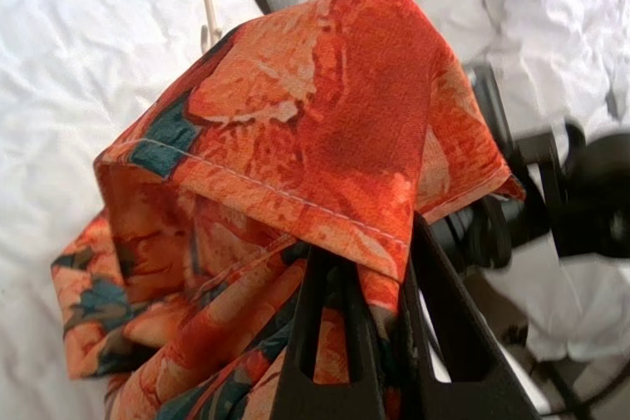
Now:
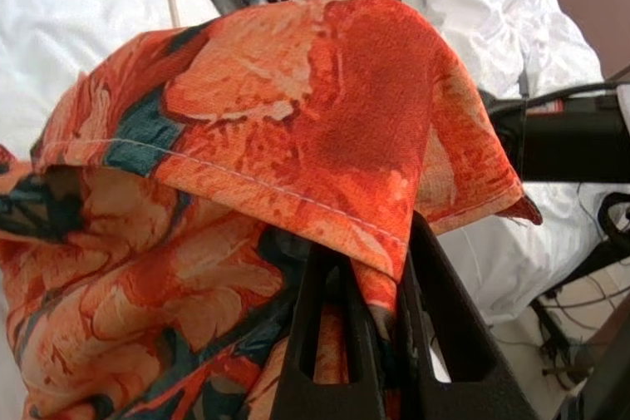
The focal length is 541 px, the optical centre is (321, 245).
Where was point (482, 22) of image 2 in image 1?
[562, 43]
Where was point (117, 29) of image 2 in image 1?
hidden
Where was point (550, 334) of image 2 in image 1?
out of view
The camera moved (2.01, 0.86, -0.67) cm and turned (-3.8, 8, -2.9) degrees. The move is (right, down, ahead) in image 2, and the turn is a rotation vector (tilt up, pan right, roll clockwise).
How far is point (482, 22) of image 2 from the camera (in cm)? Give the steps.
Match in image 1: (562, 43)
Lens distortion: small
Without the rotation = (562, 43) rotated by (3.8, -8, 2.9) degrees = (491, 23)
Parallax in x = 491 − 482 = 9 px, too small to triangulate
Estimated depth ≈ 112.8 cm
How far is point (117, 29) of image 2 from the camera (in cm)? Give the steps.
Match in image 1: hidden, so can't triangulate
Estimated depth ≈ 64.2 cm
